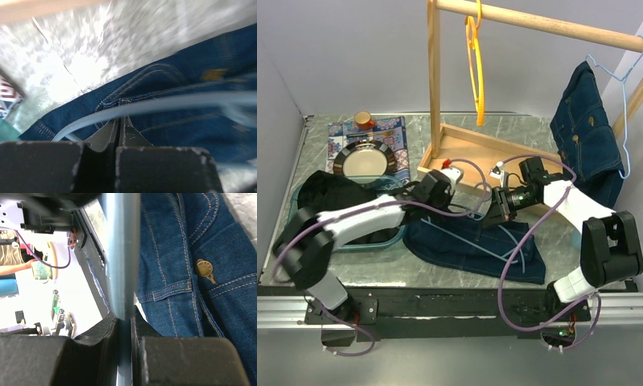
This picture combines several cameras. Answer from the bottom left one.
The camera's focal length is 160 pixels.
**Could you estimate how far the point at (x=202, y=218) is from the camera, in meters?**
about 0.16 meters

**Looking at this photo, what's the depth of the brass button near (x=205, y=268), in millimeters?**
about 160 millimeters

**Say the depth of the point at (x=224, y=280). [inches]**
about 6 inches

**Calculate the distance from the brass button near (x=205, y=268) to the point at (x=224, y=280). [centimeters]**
about 2 centimeters

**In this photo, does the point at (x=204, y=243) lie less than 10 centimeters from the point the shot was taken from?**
no

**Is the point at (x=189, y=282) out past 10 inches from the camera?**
no

